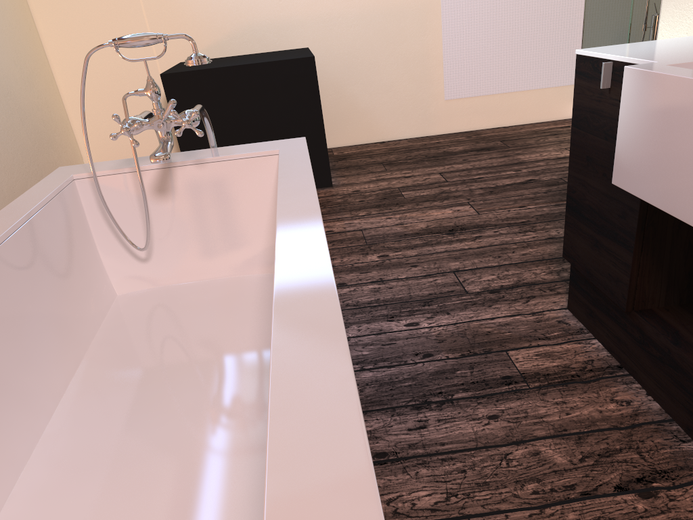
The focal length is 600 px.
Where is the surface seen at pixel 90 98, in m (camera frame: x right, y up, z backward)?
(-1.89, 1.37, -4.43)

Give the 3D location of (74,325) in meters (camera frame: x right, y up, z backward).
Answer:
(-0.71, -0.11, -1.57)

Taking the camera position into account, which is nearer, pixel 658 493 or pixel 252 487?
pixel 252 487

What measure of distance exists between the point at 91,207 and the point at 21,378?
2.33 feet

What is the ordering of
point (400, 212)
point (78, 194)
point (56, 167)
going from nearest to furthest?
point (78, 194) < point (400, 212) < point (56, 167)

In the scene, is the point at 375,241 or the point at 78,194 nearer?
the point at 78,194

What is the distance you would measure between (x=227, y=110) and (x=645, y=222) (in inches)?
102

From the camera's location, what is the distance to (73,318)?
62.2 inches

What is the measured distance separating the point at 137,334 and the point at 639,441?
1330 millimetres

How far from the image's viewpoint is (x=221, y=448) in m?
1.18

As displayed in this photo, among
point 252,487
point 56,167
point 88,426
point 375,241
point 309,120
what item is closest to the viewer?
point 252,487

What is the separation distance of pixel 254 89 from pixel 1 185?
4.93 feet

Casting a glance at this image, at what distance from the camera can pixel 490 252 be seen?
261 centimetres

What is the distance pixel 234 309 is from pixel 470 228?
1.53 metres

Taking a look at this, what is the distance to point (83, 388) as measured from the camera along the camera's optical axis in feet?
4.65

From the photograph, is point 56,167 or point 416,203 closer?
point 416,203

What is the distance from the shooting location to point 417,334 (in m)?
2.05

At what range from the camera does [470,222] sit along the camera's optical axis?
2.96m

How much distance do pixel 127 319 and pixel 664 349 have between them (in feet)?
4.76

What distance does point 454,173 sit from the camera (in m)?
3.76

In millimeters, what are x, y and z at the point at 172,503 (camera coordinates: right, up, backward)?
(-307, -388, -1062)

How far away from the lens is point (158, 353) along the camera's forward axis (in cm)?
152

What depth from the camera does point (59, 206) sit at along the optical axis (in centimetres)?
166
